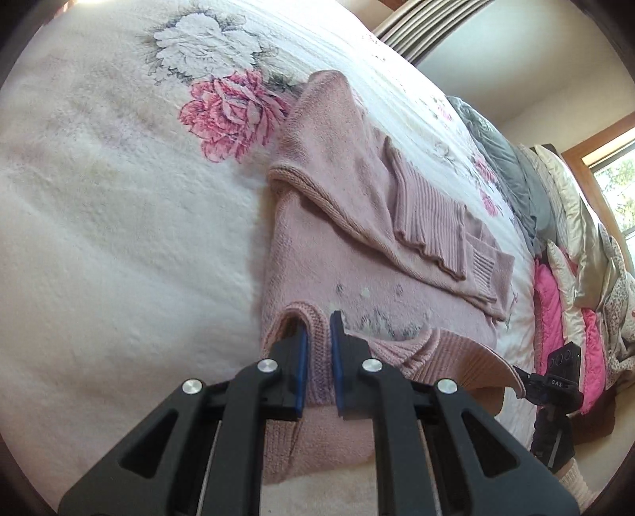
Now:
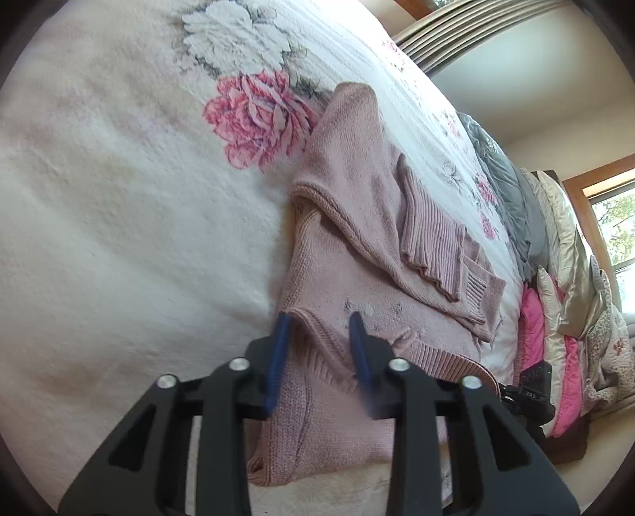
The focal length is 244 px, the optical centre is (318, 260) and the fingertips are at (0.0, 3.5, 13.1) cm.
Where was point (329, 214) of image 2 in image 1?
[308, 194]
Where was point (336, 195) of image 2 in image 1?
[314, 176]
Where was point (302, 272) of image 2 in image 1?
[284, 253]
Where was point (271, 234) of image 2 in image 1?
[250, 218]
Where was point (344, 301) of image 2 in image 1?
[336, 283]
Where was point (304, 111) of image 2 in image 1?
[278, 104]
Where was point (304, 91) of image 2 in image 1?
[277, 86]
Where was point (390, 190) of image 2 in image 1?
[377, 171]
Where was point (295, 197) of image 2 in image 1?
[271, 182]
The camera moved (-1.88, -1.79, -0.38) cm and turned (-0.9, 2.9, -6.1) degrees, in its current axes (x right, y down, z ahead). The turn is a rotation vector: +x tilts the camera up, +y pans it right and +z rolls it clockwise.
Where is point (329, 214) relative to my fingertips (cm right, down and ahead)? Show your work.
Same point in image 1: (308, 194)
Lens distortion: small
With the camera's turn undone = (308, 194) rotated by (0.9, -2.9, 6.1) degrees = (303, 188)
Shift in x = 303 - 329 = -26 px
Pixels from centre = 303 - 318 = -15 px
Depth = (focal length * move right - pixels from centre * move ahead) / shift = (244 * (-1.88) - (-15) * (-0.38)) / (-26) = (-458.72 - 5.7) / (-26) = -464.42 / (-26) = 17.9 cm
Right of the camera = (x - centre x) * depth / focal length = (329 - 318) * 17.9 / 244 = 0.8 cm
Down from the camera = (y - centre y) * depth / focal length = (214 - 260) * 17.9 / 244 = -3.4 cm
From the fingertips = (right, down, depth) - fingertips = (0.8, -3.4, 17.9) - (0.0, 3.5, 13.1) = (0.8, -6.9, 4.8) cm
Would closing now pinch that exact spot? no
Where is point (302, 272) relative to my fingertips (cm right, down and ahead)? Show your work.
Same point in image 1: (284, 253)
Lens distortion: small
With the camera's turn undone = (284, 253) rotated by (0.9, -2.9, 6.1) degrees = (272, 245)
Shift in x = 272 - 302 = -30 px
Pixels from centre = 272 - 318 = -46 px
Depth = (focal length * move right - pixels from centre * move ahead) / shift = (244 * (-1.88) - (-46) * (-0.38)) / (-30) = (-458.72 - 17.48) / (-30) = -476.2 / (-30) = 15.9 cm
Right of the camera = (x - centre x) * depth / focal length = (302 - 318) * 15.9 / 244 = -1.0 cm
Down from the camera = (y - centre y) * depth / focal length = (272 - 260) * 15.9 / 244 = 0.8 cm
From the fingertips = (right, down, depth) - fingertips = (-1.0, 0.8, 15.9) - (0.0, 3.5, 13.1) = (-1.0, -2.7, 2.8) cm
Would closing now pinch that exact spot? no
